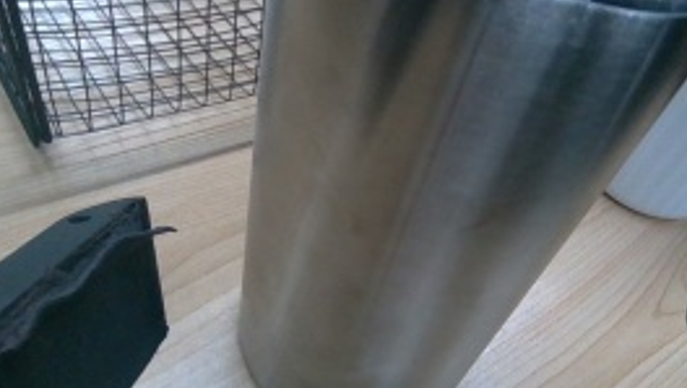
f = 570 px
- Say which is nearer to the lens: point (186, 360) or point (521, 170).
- point (521, 170)
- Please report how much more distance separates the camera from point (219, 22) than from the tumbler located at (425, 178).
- roughly 243 millimeters
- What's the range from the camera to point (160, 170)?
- roughly 261 millimeters
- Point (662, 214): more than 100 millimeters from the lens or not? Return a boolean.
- true
